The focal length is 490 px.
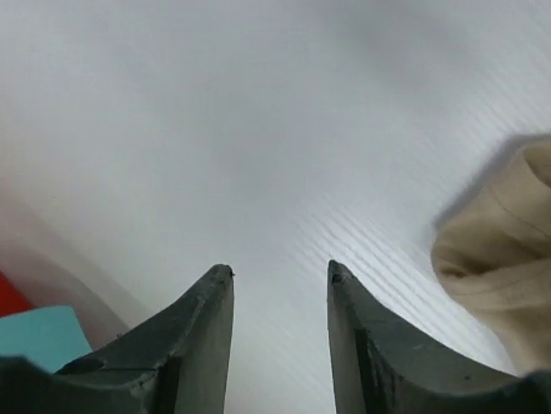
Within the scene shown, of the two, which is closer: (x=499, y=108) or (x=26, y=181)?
(x=499, y=108)

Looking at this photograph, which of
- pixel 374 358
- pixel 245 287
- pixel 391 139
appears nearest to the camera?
pixel 374 358

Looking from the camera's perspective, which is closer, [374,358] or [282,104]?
[374,358]

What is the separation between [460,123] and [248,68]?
93mm

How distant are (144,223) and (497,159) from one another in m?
0.176

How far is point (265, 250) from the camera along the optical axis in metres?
0.245

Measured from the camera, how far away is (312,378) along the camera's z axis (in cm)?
26.5

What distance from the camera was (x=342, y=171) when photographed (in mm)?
219

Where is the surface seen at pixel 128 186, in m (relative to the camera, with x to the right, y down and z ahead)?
(-0.078, -0.010, 0.257)

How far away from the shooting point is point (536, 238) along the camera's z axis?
19.8 centimetres

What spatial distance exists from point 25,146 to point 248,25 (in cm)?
14.7

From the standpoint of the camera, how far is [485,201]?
202 millimetres

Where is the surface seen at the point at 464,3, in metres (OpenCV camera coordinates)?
(0.070, -0.076, 0.182)

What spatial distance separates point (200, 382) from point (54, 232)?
0.755 ft

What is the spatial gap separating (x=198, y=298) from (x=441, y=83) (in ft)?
0.447

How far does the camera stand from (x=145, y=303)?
0.283 meters

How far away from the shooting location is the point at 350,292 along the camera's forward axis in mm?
115

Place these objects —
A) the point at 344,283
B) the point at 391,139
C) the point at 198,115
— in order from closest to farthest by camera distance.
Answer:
1. the point at 344,283
2. the point at 391,139
3. the point at 198,115

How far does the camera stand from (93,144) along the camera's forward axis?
0.254m

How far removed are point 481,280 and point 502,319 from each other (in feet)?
0.069

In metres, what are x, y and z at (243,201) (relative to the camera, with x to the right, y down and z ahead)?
(-0.016, -0.002, 0.240)

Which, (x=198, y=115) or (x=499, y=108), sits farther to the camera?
(x=198, y=115)

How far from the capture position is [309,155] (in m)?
0.221
